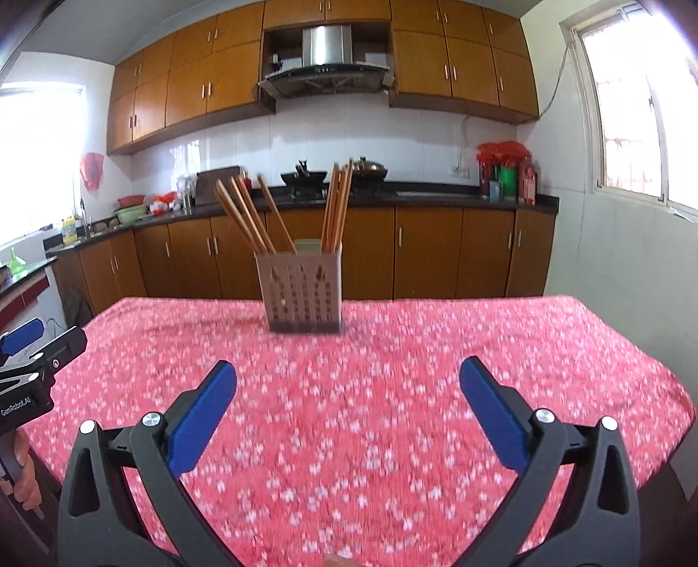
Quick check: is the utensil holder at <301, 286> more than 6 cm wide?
yes
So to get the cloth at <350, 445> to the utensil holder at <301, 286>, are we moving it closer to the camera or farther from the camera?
farther
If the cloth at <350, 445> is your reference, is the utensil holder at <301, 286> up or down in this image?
up
